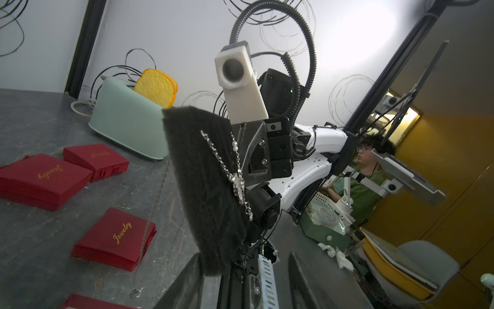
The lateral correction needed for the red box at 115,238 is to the left.
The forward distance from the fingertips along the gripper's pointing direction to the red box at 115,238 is 129mm.
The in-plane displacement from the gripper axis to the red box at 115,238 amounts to 209mm to the left and 148mm down.
